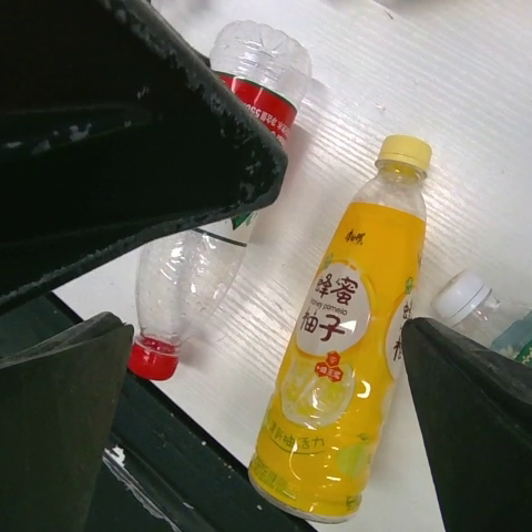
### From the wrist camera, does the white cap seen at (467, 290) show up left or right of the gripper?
right

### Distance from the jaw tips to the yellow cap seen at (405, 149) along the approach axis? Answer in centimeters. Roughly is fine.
15

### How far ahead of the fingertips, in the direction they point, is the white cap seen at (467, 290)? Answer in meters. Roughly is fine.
0.07

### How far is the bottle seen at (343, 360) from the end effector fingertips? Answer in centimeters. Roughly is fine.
11

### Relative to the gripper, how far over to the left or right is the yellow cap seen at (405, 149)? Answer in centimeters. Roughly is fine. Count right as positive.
+8

